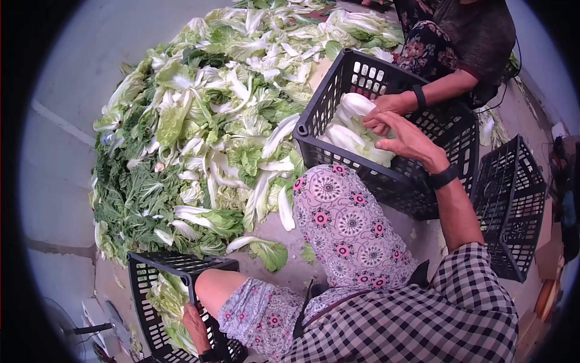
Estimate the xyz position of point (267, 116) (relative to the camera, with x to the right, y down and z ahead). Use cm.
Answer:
(-13.4, -24.4, 61.6)

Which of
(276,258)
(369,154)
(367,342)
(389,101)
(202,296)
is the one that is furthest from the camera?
(276,258)

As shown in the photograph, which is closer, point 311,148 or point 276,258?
point 311,148

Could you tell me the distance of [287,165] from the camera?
64.9 centimetres

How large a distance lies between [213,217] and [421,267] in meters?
0.612

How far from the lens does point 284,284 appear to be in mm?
602

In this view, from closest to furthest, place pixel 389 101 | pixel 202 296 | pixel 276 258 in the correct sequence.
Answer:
pixel 202 296 → pixel 389 101 → pixel 276 258

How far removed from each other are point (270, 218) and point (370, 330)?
0.524m

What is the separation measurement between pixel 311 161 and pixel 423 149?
0.336 meters

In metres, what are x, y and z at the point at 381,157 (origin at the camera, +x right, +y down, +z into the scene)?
(0.220, -0.081, 0.506)

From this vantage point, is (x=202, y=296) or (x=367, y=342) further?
(x=202, y=296)

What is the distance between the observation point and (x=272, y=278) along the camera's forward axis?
23.72 inches

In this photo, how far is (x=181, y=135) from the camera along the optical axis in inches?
21.42

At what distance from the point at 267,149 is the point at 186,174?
310 millimetres

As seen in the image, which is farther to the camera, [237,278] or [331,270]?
[237,278]

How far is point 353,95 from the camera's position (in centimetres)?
46.9

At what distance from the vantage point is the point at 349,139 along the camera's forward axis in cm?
52.2

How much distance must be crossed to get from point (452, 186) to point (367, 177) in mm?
233

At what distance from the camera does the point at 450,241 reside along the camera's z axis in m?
0.257

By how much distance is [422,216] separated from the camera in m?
0.558

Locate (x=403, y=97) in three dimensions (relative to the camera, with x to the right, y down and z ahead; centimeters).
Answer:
(24.8, -22.3, 38.5)

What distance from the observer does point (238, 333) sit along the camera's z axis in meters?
0.288

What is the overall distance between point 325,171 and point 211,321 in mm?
546
